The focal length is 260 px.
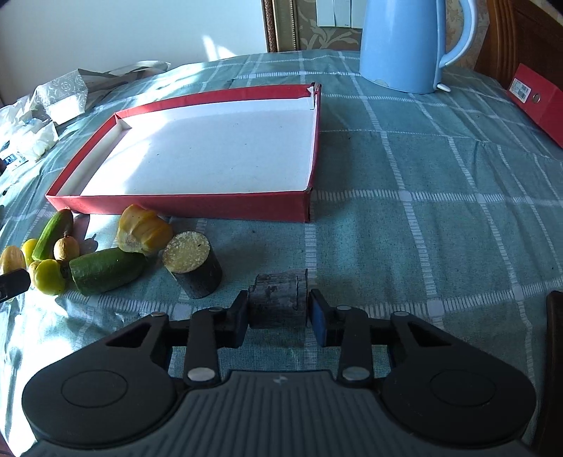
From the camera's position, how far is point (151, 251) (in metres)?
0.18

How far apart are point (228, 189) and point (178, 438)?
0.22 metres

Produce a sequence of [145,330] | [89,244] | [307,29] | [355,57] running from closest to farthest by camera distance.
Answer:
[145,330], [89,244], [355,57], [307,29]

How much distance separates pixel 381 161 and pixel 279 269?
6.06 inches

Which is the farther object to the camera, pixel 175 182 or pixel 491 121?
pixel 491 121

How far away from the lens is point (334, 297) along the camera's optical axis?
0.17 m

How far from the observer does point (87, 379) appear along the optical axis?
0.145ft

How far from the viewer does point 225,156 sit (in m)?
0.27

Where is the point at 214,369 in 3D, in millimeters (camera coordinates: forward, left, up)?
(59, 16, -34)

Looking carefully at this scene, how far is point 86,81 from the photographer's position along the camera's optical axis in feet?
1.35

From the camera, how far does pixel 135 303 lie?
177 millimetres

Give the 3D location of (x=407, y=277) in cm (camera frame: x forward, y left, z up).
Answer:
(17.1, -9.2, -3.1)

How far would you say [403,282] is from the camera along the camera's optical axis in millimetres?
170

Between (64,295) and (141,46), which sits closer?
(64,295)

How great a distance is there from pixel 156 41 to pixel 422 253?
34.52 inches

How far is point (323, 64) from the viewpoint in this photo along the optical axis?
42.9 centimetres

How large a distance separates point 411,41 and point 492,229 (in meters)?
0.32

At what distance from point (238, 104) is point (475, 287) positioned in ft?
1.09

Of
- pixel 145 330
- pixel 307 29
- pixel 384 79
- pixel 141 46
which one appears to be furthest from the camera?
pixel 141 46

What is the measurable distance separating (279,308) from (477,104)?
504mm

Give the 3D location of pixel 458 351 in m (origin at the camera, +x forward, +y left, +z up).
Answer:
(0.056, -0.051, -0.033)

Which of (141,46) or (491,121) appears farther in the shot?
(141,46)

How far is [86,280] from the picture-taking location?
165 millimetres
